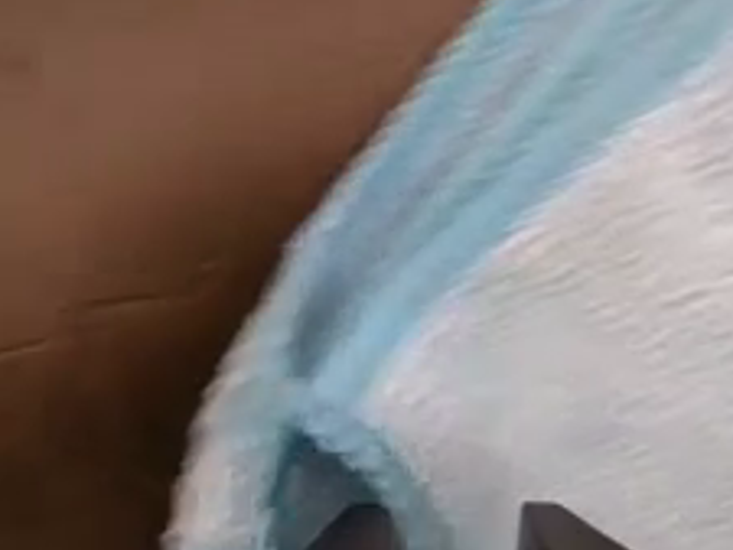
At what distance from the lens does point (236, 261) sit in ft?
0.41

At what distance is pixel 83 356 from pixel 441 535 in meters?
0.05

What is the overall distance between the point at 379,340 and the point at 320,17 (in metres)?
0.04

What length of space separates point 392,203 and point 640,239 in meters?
0.03

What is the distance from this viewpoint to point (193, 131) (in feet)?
0.41

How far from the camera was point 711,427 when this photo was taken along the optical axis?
12.9cm

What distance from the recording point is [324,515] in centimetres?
12.3

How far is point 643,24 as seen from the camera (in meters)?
0.13

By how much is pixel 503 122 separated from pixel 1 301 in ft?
0.20

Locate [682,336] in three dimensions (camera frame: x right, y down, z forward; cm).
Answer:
(3.8, 0.8, 12.8)

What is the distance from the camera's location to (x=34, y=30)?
0.12 m

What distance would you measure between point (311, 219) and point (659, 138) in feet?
0.14

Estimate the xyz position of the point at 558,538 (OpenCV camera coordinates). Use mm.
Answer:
(17, 24, 94)

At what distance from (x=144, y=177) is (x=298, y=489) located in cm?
4.1

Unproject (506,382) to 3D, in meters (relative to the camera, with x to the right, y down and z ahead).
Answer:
(0.017, 0.013, 0.125)

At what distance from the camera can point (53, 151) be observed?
12.2 cm

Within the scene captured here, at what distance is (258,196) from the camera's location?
125 mm

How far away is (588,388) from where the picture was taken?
0.13 m
